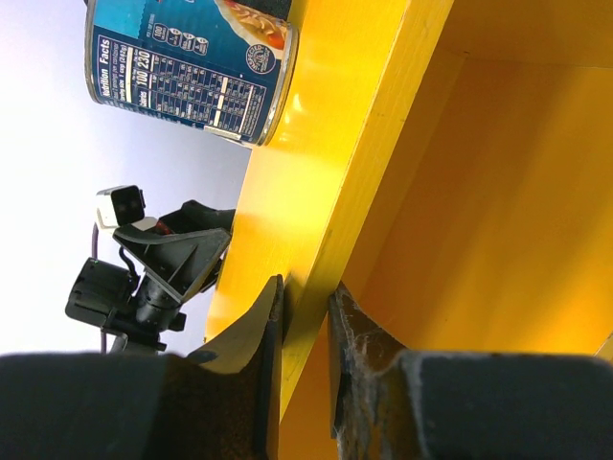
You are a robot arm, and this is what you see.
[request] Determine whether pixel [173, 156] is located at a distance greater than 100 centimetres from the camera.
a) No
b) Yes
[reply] a
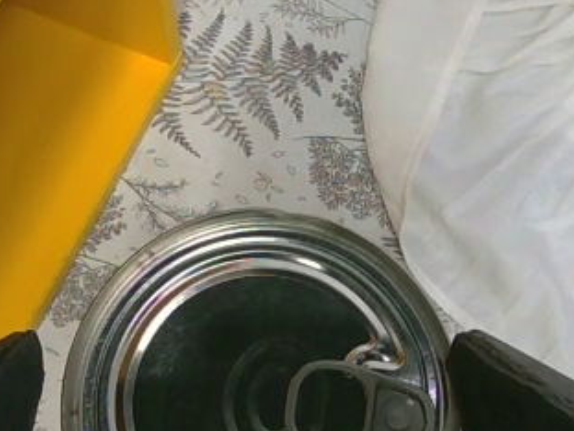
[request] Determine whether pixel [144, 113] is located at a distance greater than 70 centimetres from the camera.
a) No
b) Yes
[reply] a
